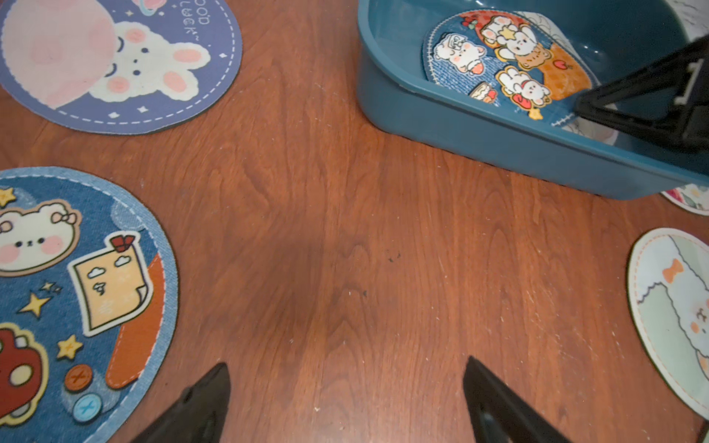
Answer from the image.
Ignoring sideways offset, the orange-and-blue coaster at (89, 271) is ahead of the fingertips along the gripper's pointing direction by 0.067 meters.
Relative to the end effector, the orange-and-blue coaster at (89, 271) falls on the left.
